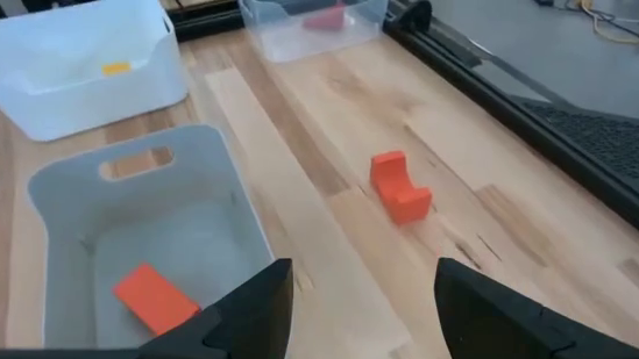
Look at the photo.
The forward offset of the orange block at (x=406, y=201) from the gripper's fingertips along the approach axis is 19.8 cm.
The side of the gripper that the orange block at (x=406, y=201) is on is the right.
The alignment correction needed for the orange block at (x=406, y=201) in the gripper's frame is 5.2 cm right and 4.6 cm down.
